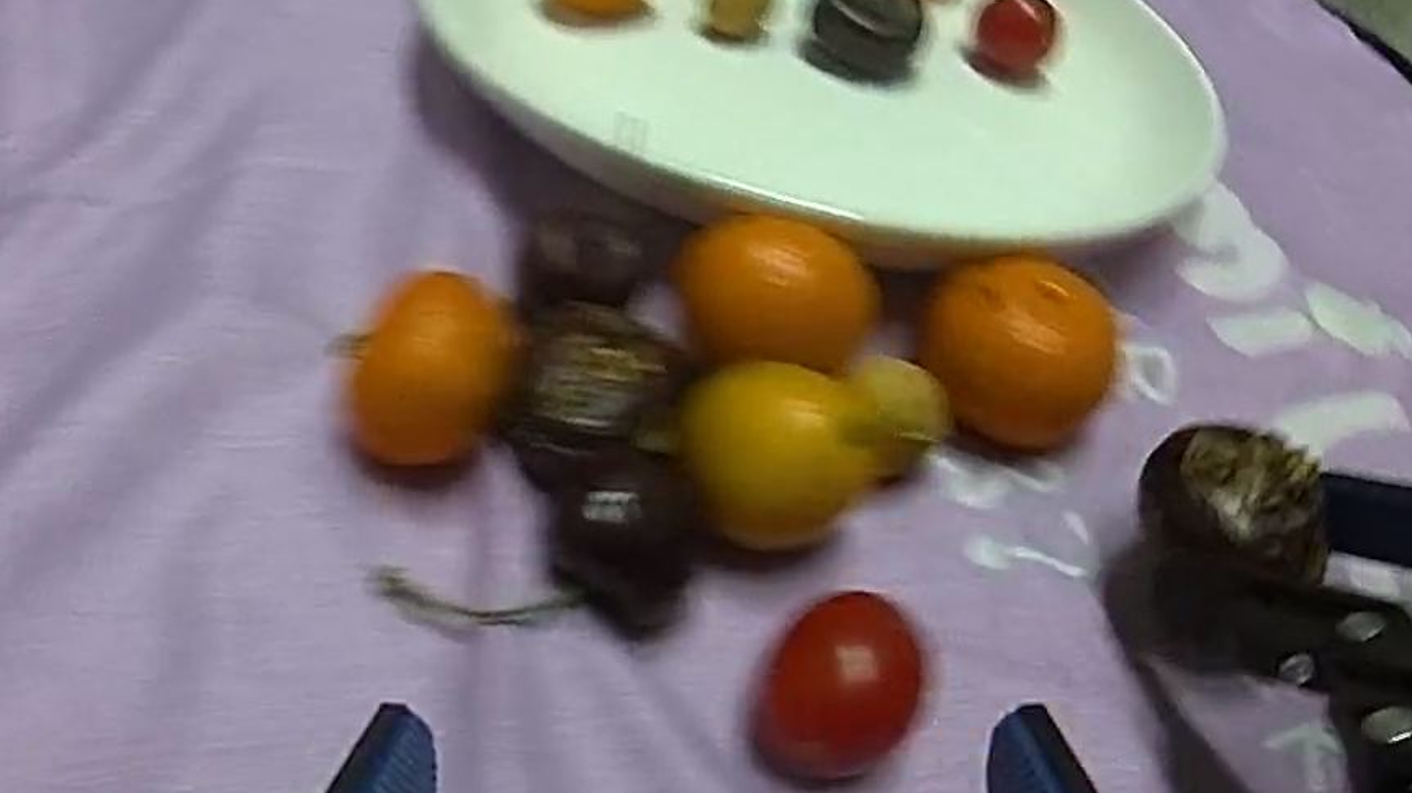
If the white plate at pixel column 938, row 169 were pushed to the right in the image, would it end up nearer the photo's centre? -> No
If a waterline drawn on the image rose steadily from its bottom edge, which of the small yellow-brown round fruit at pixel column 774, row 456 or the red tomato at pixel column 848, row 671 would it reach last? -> The small yellow-brown round fruit
